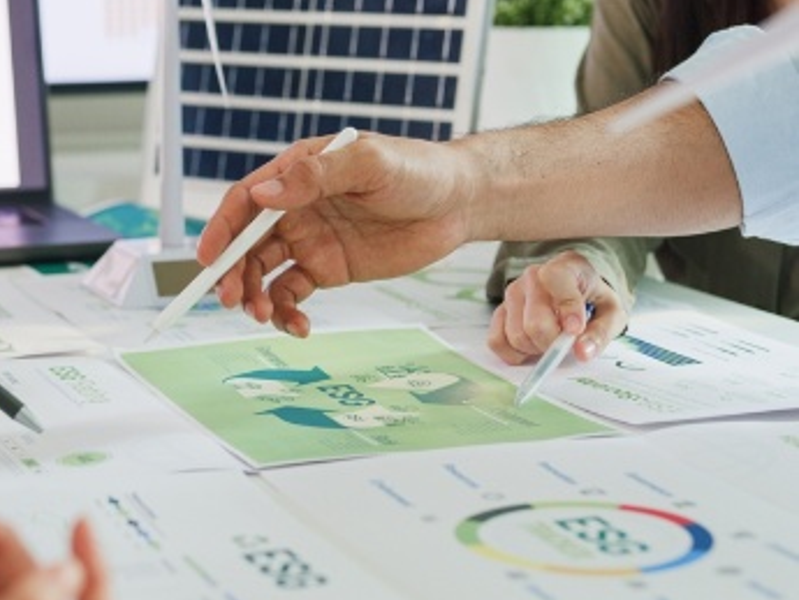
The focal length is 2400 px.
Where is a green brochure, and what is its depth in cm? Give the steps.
Location: (348, 397)
Edges: (121, 355), (612, 429)
Apparent size = √((612 − 121)² + (429 − 355)²) = 497 px
Actual size ≈ 27.2 cm
Depth = focal length × actual size ÷ apparent size = 2400 × 27.2 ÷ 497 = 131.3 cm
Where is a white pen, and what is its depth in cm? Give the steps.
Location: (230, 253)
Edges: (147, 339), (353, 128)
Apparent size = √((353 − 147)² + (339 − 128)²) = 295 px
Actual size ≈ 16.6 cm
Depth = focal length × actual size ÷ apparent size = 2400 × 16.6 ÷ 295 = 135.1 cm
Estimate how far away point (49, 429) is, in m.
1.247
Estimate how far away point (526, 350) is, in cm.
139.6
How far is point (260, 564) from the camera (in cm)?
107.4
